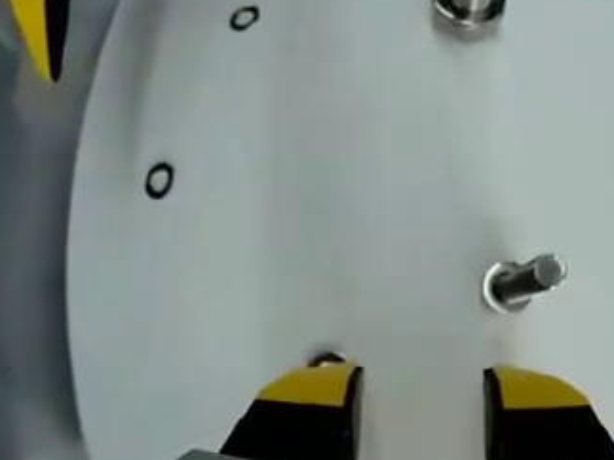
Judge whether the spot at pixel (544,153) lies more than 8 inches away from the camera.
[A] Yes [B] No
B
Which of the spot at pixel (84,128) or the spot at pixel (447,120) is the shorter distance from the camera?
[A] the spot at pixel (84,128) [B] the spot at pixel (447,120)
B
Find the distance between the spot at pixel (286,2) and the camera.
[A] 35 inches [B] 73 inches [C] 16 inches [D] 8 inches
D
The spot at pixel (90,272) or the spot at pixel (327,398): which one is farther away from the camera?
[A] the spot at pixel (90,272) [B] the spot at pixel (327,398)
A
how far apart the spot at pixel (90,272) and the spot at pixel (460,170)
[A] 13 inches [B] 7 inches [C] 22 inches
B
Is the spot at pixel (460,170) more than 7.6 inches from where the picture was taken?
[A] No [B] Yes
A
Please estimate how far the spot at pixel (286,2) lies from the spot at pixel (84,128).
[A] 9 inches [B] 6 inches
B
